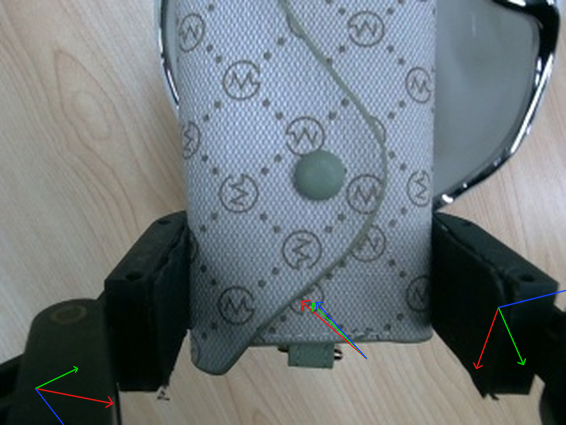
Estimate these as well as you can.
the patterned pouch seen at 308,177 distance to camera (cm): 8.0
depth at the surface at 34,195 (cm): 18.0
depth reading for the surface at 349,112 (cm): 8.0
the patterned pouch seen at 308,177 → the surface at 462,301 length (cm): 4.0
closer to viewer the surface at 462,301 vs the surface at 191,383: surface at 462,301
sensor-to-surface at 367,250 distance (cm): 8.2
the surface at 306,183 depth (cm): 8.0
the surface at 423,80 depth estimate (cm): 8.2
